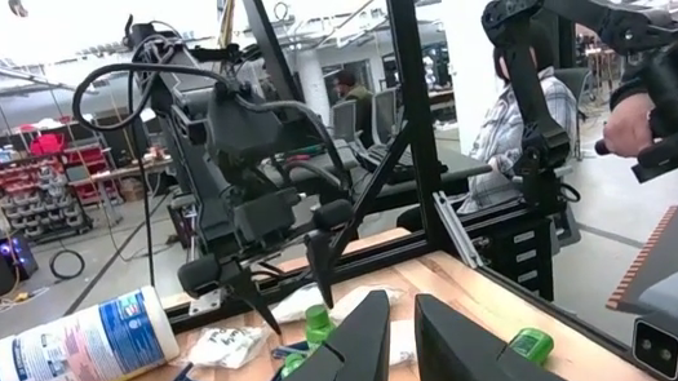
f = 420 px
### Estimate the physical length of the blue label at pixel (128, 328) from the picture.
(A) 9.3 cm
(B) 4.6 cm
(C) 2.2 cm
(A)

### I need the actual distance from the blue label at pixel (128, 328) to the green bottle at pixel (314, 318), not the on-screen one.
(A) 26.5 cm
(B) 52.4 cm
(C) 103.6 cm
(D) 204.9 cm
(A)

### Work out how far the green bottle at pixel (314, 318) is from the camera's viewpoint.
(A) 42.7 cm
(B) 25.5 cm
(A)

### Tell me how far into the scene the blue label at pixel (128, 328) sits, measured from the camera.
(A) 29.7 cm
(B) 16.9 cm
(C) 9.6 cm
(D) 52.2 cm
(D)

